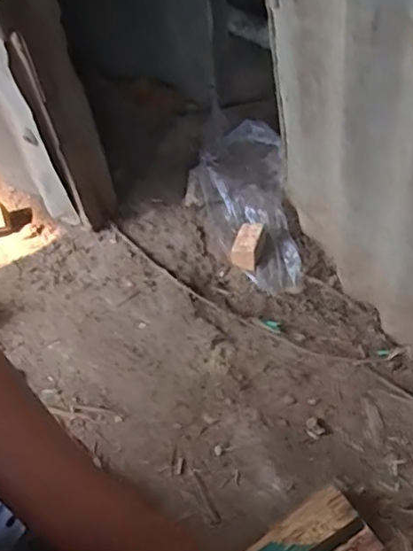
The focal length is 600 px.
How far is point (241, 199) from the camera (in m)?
0.683
